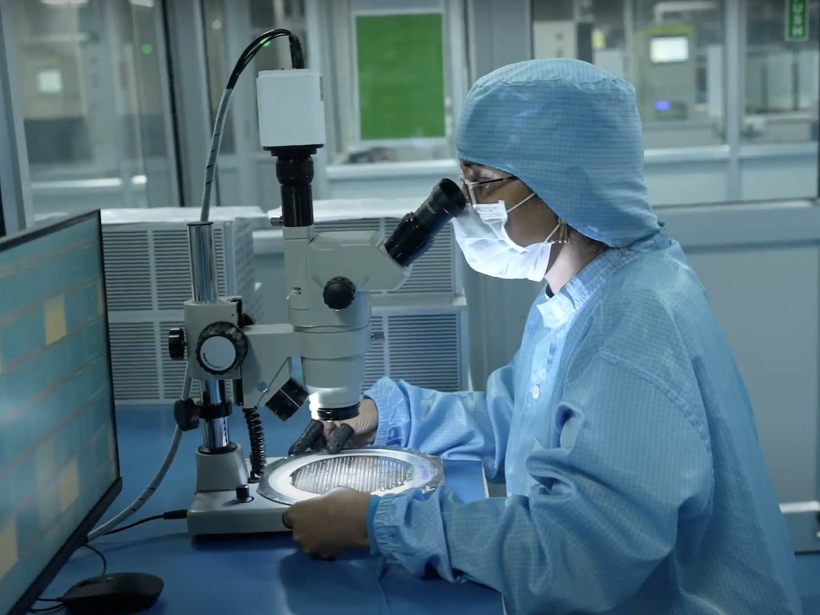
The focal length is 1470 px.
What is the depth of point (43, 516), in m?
1.331
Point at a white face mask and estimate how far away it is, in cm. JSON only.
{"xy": [499, 244], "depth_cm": 163.5}
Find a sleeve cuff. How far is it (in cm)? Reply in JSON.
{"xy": [383, 525], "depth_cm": 147.3}
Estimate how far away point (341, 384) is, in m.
1.569
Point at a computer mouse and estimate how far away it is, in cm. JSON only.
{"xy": [113, 594], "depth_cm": 147.2}
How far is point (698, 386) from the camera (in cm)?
144.7
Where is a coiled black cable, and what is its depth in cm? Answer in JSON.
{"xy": [255, 443], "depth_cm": 172.2}
